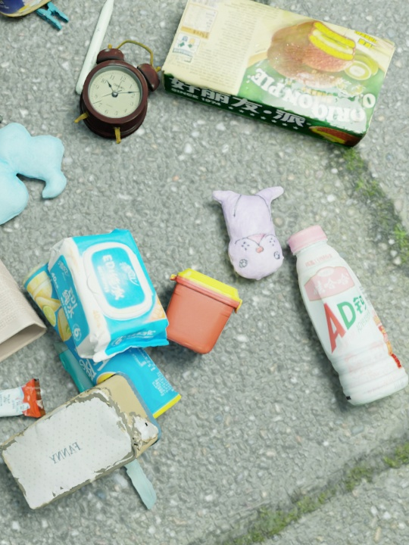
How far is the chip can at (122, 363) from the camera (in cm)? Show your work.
Opposite edges: (24, 279), (172, 407)
Physical size parallel to the image plane: about 21.9 cm
Size in pixels = sqrt((172 - 24)^2 + (407 - 279)^2) = 196 px
Focal length: about 690 px
Distance = focal length * physical size / size in pixels = 690 * 21.9 / 196 = 77.1 cm
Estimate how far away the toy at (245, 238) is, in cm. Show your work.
Opposite edges: (258, 191), (258, 279)
Physical size parallel to the image plane: about 10.0 cm
Size in pixels = 279 - 191 = 88 px
Distance = focal length * physical size / size in pixels = 690 * 10.0 / 88 = 78.4 cm
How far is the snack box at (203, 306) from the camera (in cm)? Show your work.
Opposite edges: (170, 277), (239, 307)
Physical size parallel to the image plane: about 8.2 cm
Size in pixels = sqrt((239 - 170)^2 + (307 - 277)^2) = 75 px
Distance = focal length * physical size / size in pixels = 690 * 8.2 / 75 = 75.4 cm
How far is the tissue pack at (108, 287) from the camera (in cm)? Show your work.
Opposite edges: (71, 236), (110, 358)
Physical size parallel to the image plane: about 13.4 cm
Size in pixels = sqrt((110 - 71)^2 + (358 - 236)^2) = 128 px
Distance = focal length * physical size / size in pixels = 690 * 13.4 / 128 = 72.2 cm
